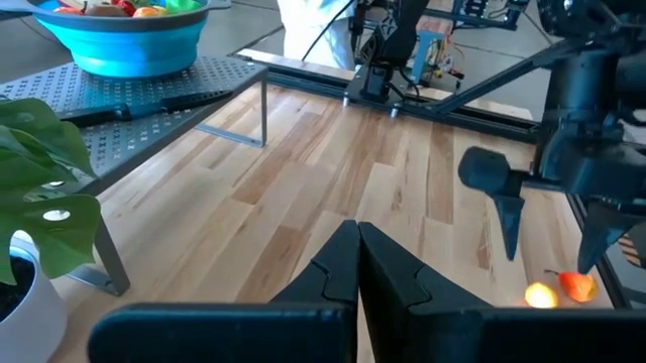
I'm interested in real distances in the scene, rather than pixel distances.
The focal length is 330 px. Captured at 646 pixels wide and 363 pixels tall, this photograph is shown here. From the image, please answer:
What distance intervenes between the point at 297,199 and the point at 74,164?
274 millimetres

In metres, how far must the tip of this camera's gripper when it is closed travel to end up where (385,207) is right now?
0.366

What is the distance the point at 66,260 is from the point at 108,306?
0.485 feet

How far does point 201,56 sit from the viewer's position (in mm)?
476

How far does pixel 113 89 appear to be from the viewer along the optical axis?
1.236ft

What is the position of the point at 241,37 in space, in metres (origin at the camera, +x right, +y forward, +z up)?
(-0.922, 3.606, 1.627)

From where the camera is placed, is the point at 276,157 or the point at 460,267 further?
the point at 276,157

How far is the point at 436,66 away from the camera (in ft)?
10.314

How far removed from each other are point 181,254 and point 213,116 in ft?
1.069

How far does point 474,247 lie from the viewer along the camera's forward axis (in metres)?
0.424

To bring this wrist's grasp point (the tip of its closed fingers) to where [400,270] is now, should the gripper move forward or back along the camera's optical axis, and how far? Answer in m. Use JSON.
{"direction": "back", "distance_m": 0.039}

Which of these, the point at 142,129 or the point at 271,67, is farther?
the point at 271,67

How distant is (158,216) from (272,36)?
376.9 centimetres

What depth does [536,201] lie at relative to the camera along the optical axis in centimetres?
51.5

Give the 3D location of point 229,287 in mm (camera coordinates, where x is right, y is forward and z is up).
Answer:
(-101, 344, -110)

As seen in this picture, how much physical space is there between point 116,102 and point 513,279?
501mm

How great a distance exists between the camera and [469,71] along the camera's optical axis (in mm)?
3397

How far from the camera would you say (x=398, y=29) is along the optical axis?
0.599 meters

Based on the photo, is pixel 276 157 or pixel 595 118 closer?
pixel 595 118

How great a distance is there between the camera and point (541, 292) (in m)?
0.352

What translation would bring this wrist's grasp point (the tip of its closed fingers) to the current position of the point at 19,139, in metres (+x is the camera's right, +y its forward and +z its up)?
(-0.190, 0.081, 0.045)

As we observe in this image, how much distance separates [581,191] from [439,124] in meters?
0.450

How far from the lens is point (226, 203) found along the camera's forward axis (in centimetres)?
44.1

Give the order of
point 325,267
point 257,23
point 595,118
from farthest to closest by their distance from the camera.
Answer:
point 257,23 → point 595,118 → point 325,267

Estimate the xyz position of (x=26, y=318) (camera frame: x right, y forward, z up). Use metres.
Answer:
(-0.213, 0.231, -0.096)

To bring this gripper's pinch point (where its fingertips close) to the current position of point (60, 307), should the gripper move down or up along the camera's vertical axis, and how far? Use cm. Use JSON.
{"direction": "down", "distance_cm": 8.5}

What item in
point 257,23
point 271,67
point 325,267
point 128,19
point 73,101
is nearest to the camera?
point 325,267
